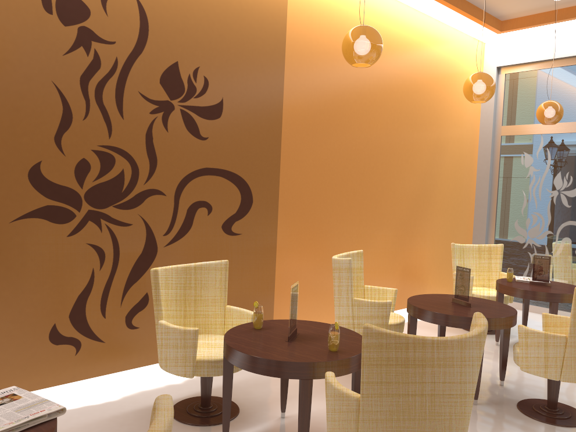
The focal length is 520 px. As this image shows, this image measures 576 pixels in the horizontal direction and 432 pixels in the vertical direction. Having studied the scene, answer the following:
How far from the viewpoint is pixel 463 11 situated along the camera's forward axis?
249 inches

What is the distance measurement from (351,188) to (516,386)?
8.40 feet

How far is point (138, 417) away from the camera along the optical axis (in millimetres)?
3470

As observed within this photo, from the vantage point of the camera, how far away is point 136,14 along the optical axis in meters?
3.90

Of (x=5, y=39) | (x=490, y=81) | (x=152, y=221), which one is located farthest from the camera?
(x=490, y=81)

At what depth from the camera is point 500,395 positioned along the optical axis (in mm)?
4162

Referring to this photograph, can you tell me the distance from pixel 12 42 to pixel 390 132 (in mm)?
4173

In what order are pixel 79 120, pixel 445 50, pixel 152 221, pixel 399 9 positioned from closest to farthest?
pixel 79 120
pixel 152 221
pixel 399 9
pixel 445 50

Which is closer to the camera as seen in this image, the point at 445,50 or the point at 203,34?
the point at 203,34

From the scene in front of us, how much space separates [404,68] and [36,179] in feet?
14.8

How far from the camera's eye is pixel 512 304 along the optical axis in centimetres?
746

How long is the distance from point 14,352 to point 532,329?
358 centimetres

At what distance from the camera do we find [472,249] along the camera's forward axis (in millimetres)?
6520

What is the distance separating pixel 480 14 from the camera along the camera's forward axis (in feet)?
21.7

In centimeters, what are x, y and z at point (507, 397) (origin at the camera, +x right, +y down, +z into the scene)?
(175, 145, 413)

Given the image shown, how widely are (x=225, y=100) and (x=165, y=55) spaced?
661 millimetres

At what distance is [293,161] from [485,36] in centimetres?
409

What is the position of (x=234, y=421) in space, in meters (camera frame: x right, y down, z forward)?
(-0.36, 1.39, 3.48)

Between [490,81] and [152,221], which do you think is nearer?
[152,221]

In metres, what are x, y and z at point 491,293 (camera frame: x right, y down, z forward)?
(2.39, 0.91, 6.08)

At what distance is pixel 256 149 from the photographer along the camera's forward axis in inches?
189

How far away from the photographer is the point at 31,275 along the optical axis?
11.5 ft

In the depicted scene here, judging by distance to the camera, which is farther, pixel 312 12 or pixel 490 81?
pixel 312 12
